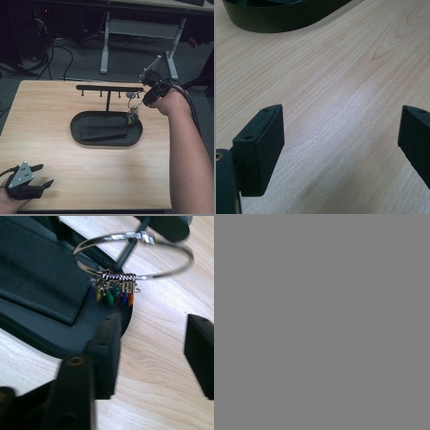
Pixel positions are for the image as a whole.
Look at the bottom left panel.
How far is the surface at (19, 348) away from the surface at (196, 230)?
0.326 meters
Quick one: depth of the surface at (19, 348)?
0.289 meters
From the camera's point of view, is the surface at (61, 369) or the surface at (178, 370) farther away?
the surface at (178, 370)
Say the depth of the surface at (53, 237).
0.290 meters
From where the camera sits, does the surface at (207, 364) lie nearer than the surface at (160, 376)? (Y/N)
Y
How far is the surface at (196, 230) from me, looking through this camera?
0.300 meters
